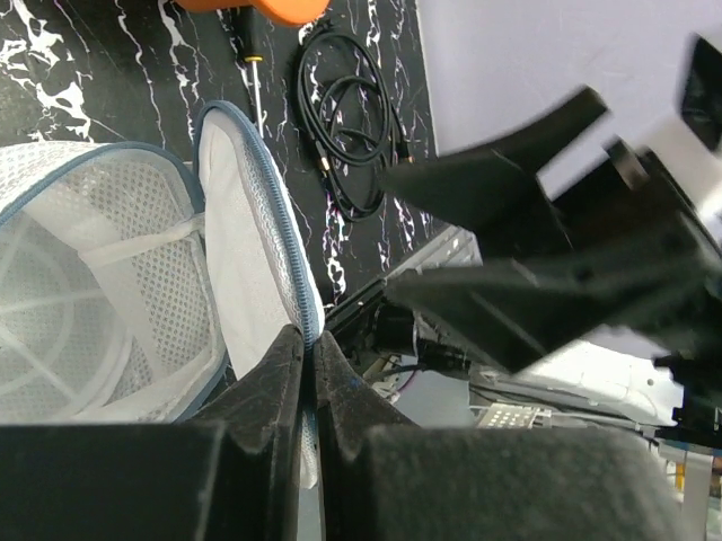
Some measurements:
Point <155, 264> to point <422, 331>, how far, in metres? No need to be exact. 0.35 m
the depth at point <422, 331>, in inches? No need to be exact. 21 in
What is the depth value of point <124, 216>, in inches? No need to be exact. 9 in
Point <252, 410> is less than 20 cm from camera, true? yep
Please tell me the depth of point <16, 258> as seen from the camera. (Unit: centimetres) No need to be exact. 25 cm
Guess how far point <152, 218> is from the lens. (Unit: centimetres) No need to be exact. 23 cm
